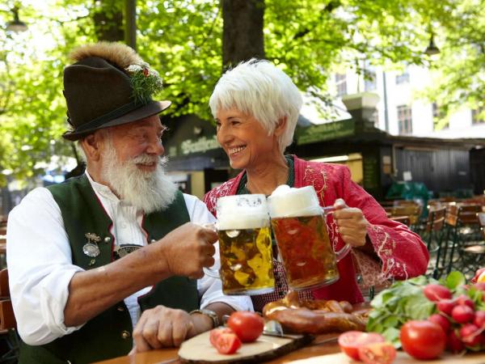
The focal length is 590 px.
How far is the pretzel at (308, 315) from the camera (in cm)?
153.6
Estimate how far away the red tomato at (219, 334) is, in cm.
138.0
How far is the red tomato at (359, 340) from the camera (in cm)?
123.7
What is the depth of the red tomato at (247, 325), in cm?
141.3
